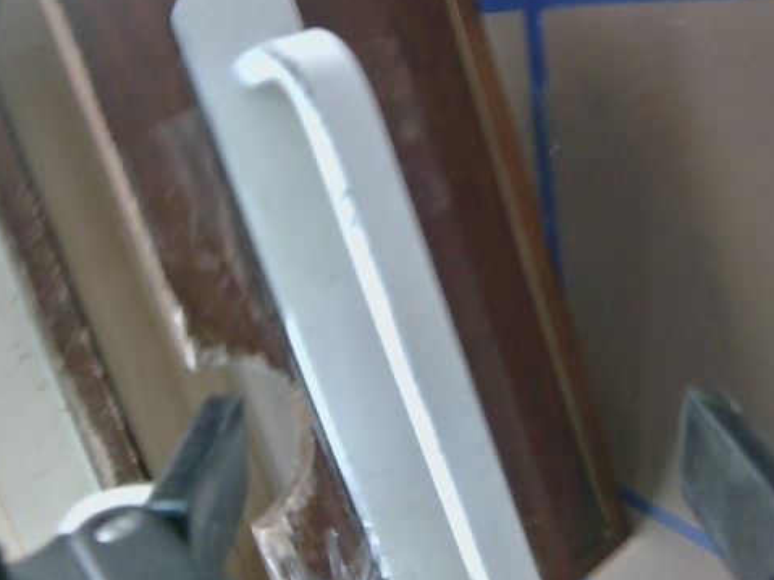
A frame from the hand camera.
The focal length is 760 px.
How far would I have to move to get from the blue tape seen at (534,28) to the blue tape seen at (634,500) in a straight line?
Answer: 22.8 centimetres
